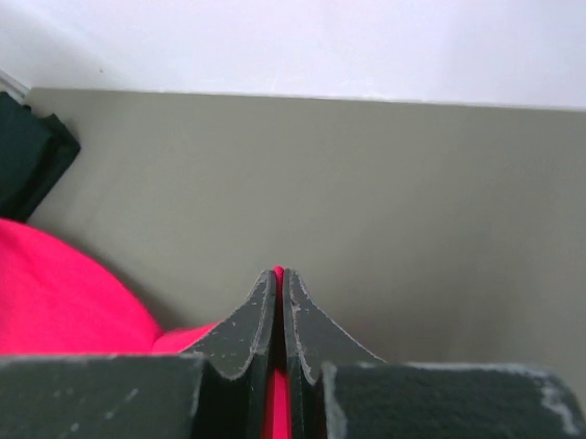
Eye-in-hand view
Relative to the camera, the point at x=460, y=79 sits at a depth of 29.0 centimetres.
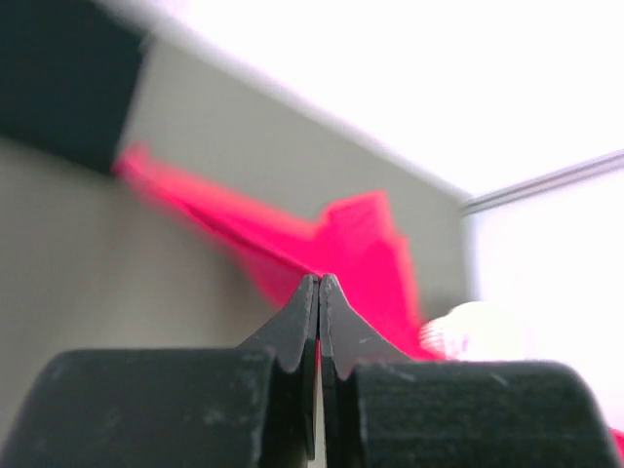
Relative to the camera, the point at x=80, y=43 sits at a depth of 46.5 centimetres.
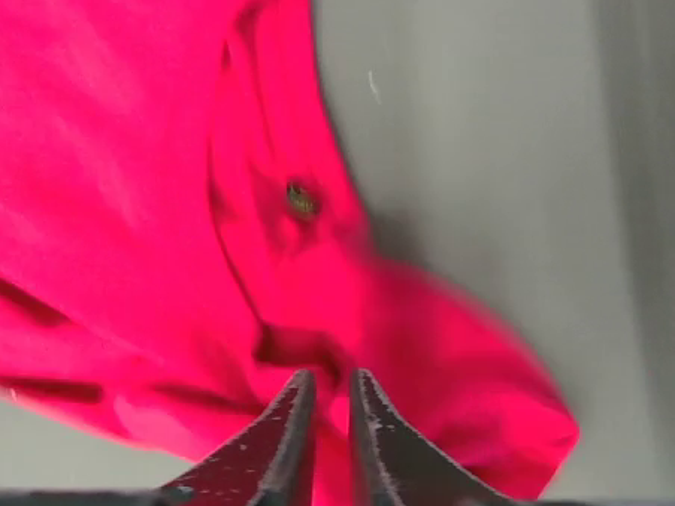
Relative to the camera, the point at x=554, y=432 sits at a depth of 22.6 centimetres.
